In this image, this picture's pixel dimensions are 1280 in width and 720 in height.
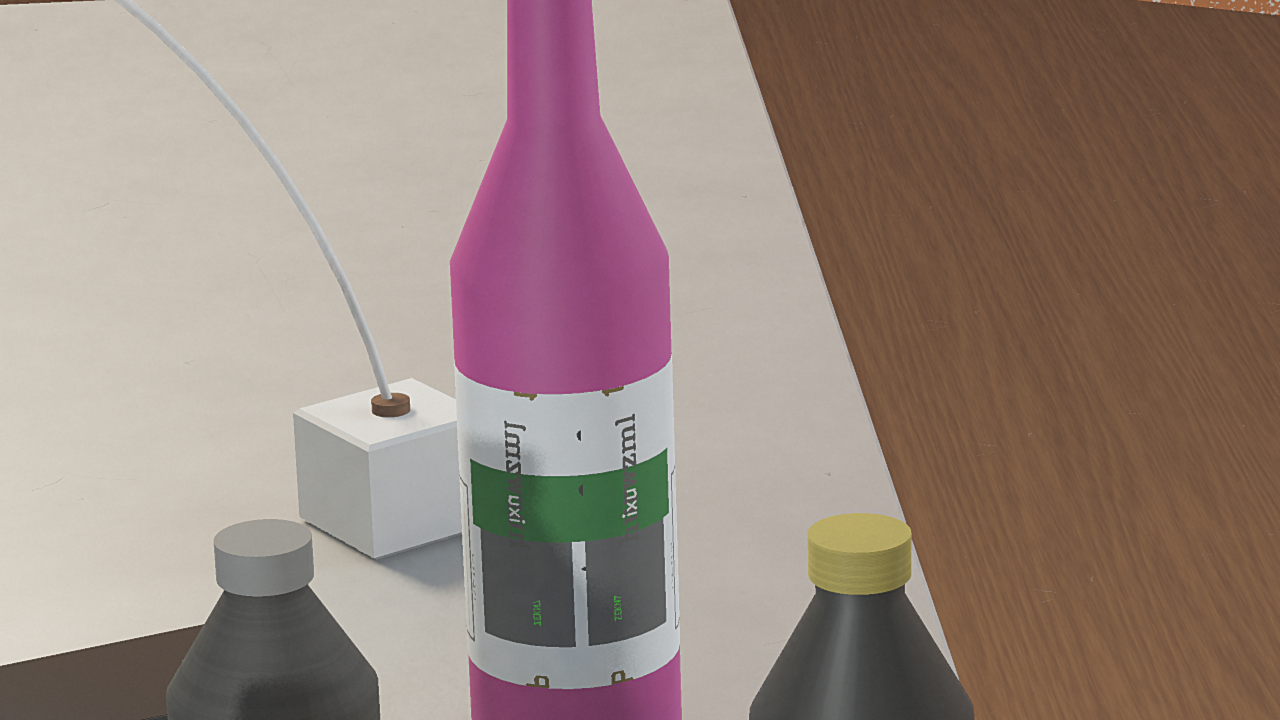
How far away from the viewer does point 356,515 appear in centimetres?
168.2

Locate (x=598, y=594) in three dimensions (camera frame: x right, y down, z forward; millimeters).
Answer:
(-14, 81, 1452)

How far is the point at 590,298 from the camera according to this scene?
141.5cm

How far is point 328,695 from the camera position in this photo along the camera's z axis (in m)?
1.27

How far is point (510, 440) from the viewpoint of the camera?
4.711 ft

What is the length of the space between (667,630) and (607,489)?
0.219 feet

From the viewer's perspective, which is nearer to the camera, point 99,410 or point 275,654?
point 275,654

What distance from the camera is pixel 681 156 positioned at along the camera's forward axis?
7.151ft

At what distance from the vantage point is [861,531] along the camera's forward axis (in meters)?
1.21

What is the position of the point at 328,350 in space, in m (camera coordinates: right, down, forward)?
(-0.143, -0.004, 1.916)

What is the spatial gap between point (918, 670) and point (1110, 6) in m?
3.53

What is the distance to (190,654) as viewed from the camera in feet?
4.21

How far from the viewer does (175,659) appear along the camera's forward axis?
5.166 ft

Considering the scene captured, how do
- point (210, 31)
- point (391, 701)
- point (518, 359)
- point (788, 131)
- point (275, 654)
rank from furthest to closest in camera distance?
1. point (788, 131)
2. point (210, 31)
3. point (391, 701)
4. point (518, 359)
5. point (275, 654)

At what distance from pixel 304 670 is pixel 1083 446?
2197mm

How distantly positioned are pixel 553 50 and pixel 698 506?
36.1cm

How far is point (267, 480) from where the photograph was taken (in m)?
1.77

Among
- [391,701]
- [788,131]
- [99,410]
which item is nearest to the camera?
[391,701]

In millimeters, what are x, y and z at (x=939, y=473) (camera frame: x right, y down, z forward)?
(241, 91, 3370)

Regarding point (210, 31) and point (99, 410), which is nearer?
point (99, 410)

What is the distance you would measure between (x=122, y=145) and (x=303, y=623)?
0.99m

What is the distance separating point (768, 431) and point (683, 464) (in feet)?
0.17

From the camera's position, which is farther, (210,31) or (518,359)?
(210,31)
